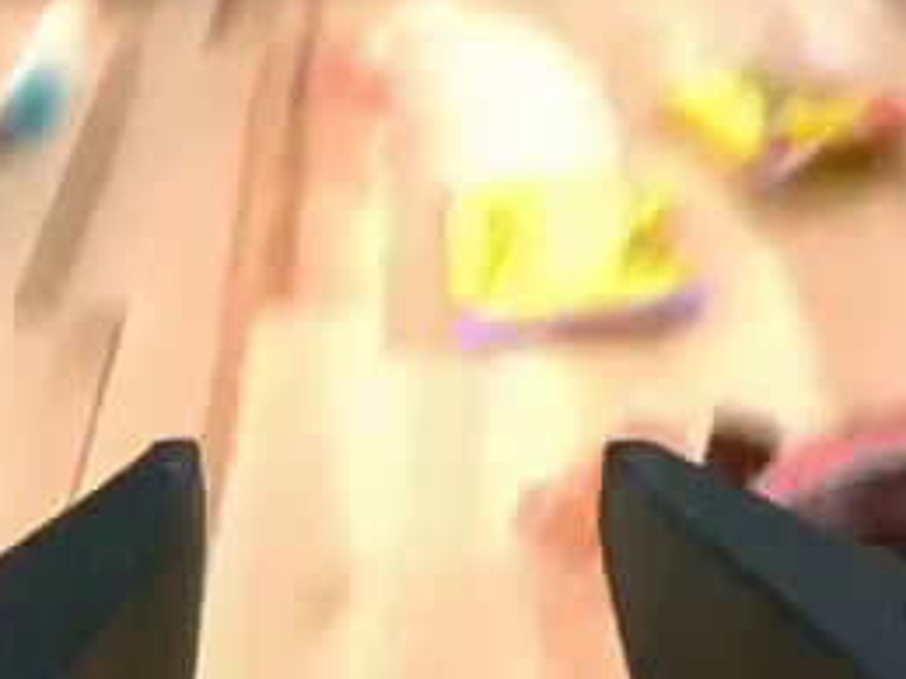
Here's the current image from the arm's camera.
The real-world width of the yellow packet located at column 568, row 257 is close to 76mm.
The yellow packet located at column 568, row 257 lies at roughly 392mm from the camera.
